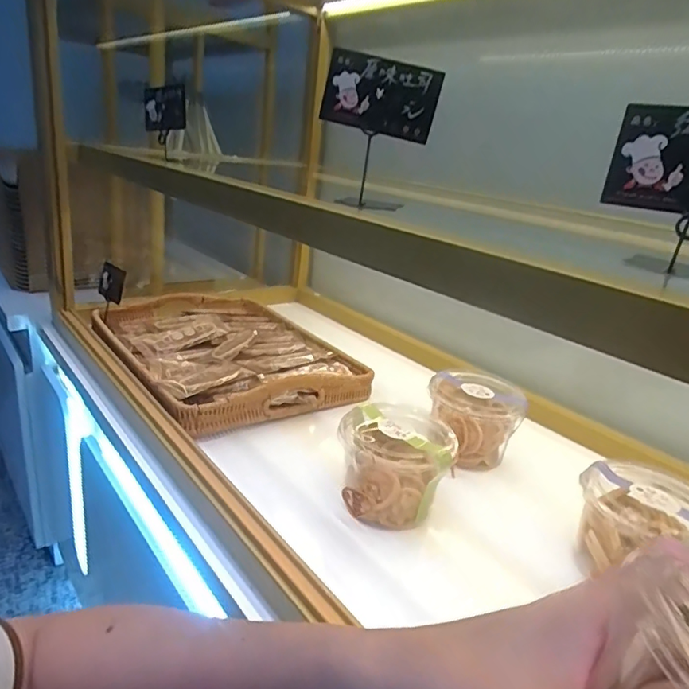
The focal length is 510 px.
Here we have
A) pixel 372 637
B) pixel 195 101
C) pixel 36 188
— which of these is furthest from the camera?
pixel 195 101

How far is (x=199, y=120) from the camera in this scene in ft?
3.433

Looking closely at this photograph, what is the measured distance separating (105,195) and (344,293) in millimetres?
555

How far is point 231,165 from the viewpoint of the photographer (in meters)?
1.022

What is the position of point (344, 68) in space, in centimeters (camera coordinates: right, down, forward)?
(0.0, -21.9, 40.8)

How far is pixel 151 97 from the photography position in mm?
714

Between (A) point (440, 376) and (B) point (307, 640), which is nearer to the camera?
(B) point (307, 640)

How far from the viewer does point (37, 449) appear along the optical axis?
107.9 centimetres

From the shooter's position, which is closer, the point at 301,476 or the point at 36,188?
the point at 301,476

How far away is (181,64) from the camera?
152.2 cm

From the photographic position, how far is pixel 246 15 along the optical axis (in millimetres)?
1279

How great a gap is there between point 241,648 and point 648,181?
0.320 meters

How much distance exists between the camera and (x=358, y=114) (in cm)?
41.8

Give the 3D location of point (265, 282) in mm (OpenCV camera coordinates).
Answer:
(-193, -152, 1252)

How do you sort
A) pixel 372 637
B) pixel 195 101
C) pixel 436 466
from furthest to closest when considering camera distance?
pixel 195 101 → pixel 436 466 → pixel 372 637

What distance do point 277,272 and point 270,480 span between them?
0.652 m

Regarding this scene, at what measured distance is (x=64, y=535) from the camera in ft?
3.702

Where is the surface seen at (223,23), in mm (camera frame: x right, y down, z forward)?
(-294, -784, 1254)

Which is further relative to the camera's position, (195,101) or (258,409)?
(195,101)

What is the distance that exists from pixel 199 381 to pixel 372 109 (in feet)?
1.296

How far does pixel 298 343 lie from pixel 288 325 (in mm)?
83

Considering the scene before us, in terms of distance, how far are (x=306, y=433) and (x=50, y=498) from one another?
75.9 centimetres

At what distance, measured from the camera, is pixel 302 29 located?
1.036m
